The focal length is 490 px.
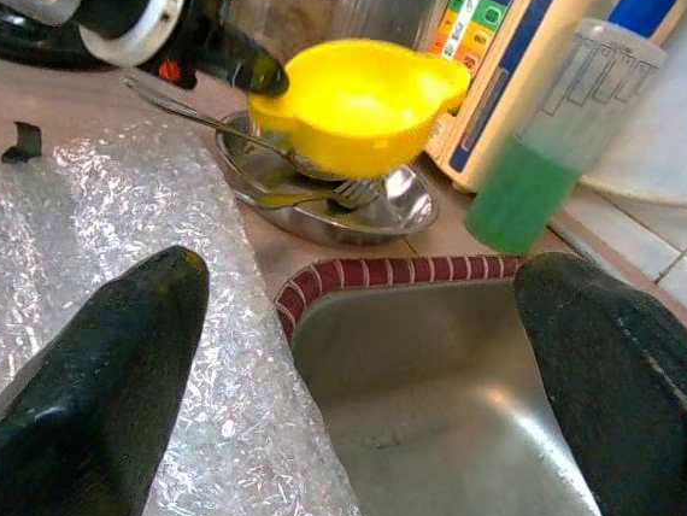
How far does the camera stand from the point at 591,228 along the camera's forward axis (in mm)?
498

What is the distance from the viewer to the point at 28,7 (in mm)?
176

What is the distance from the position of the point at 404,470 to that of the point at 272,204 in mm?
240

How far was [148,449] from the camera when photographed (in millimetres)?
71

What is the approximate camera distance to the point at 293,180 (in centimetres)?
33.3

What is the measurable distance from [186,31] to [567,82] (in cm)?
24.7

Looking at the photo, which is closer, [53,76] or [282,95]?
[282,95]

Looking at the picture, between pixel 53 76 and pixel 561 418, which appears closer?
pixel 561 418

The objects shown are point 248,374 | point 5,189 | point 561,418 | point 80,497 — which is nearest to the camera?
point 80,497

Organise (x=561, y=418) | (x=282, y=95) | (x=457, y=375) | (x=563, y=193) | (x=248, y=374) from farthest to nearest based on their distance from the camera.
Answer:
(x=457, y=375) → (x=563, y=193) → (x=282, y=95) → (x=248, y=374) → (x=561, y=418)

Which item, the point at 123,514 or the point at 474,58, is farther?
the point at 474,58

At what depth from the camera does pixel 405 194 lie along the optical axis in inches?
14.15

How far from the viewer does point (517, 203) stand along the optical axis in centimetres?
36.6

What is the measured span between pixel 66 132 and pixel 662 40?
0.467 metres

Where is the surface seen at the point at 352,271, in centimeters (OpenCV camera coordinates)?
(0.5, 0.9, 30.1)

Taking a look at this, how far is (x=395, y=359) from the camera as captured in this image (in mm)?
374

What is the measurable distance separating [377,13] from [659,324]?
416 mm

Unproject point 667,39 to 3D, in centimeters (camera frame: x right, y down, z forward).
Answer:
(29.3, -19.8, 43.9)

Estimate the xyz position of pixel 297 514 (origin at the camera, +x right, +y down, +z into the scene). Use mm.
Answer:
(-14, 73, 139)

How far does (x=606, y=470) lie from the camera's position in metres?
0.074

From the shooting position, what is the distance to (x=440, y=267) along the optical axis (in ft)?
1.131

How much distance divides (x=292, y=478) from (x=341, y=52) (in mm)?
271

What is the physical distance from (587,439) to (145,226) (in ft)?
0.660
